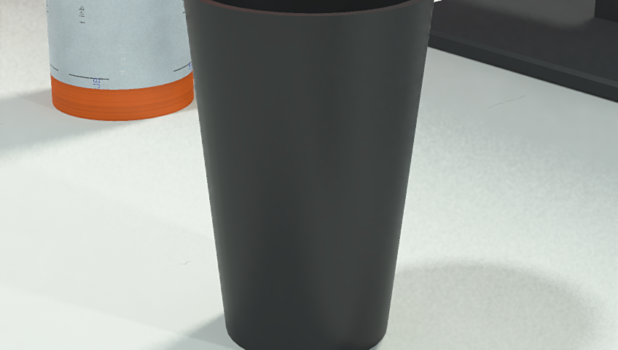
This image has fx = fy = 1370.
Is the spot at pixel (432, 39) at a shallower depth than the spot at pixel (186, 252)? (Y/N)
N
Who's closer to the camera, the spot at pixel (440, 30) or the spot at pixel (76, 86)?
spot at pixel (76, 86)
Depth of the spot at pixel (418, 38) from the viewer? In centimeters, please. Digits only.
38.6
